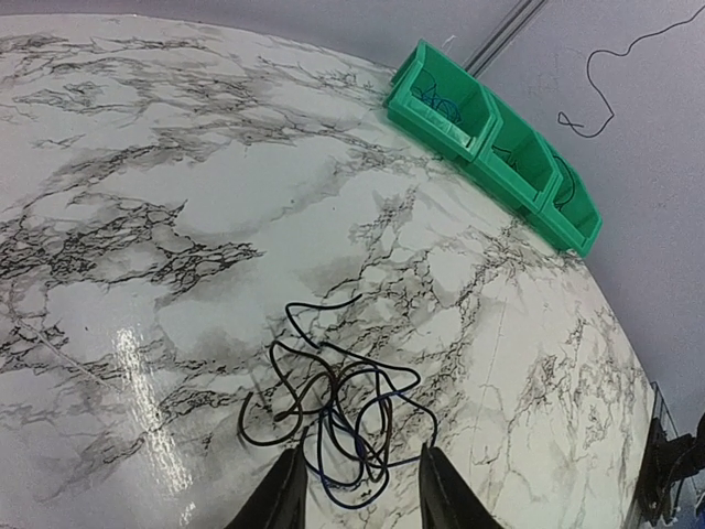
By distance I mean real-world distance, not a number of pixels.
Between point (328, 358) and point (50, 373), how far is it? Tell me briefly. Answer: Roughly 14.5 cm in a straight line.
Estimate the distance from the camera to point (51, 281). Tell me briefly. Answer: 13.8 cm or so.
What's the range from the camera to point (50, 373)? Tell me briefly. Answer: I'd say 11.9 cm.
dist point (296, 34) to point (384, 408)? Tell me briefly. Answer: Roughly 49.3 cm in a straight line.
